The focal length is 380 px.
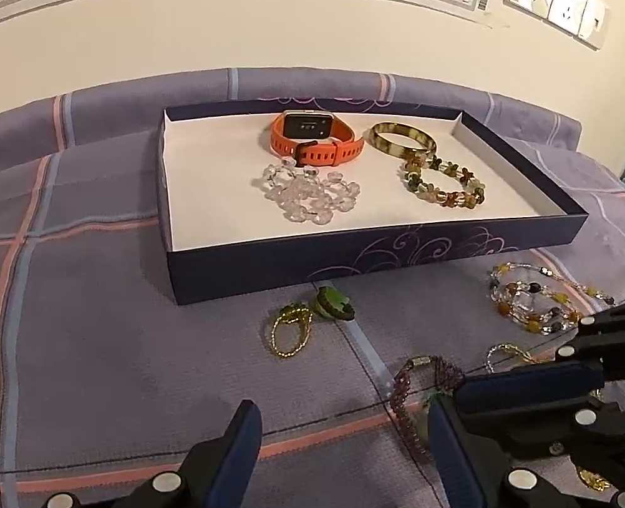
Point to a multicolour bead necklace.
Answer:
(534,296)

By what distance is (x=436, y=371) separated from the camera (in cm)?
15.8

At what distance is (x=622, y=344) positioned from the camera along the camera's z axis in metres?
0.106

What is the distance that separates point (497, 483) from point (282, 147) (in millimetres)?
256

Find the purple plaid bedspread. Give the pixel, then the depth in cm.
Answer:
[60, 344], 14.3 cm

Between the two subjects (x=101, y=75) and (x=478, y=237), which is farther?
(x=101, y=75)

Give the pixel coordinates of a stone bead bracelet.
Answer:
[444, 181]

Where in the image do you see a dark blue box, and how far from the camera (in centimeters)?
(372, 265), 19.8 centimeters

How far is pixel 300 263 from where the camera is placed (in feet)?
0.590

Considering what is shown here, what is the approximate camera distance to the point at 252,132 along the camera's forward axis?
12.17 inches

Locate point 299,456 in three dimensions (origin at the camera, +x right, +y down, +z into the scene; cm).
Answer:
(-0.6, 7.1, 12.3)

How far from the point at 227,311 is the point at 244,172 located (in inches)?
4.81

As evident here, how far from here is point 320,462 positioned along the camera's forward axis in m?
0.122

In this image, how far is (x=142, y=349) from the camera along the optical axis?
14.9 centimetres

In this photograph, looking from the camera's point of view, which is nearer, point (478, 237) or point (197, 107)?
point (478, 237)

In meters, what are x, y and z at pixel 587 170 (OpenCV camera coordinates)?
(0.369, -0.131, 0.421)

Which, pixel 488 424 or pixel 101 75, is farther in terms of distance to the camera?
pixel 101 75

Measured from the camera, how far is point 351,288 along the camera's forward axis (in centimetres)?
19.3

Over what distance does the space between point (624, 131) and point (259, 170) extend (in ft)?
2.766

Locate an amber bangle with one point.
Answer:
[400, 139]

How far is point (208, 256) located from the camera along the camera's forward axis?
159 millimetres

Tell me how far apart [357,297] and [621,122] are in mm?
830

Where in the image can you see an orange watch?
(317,137)
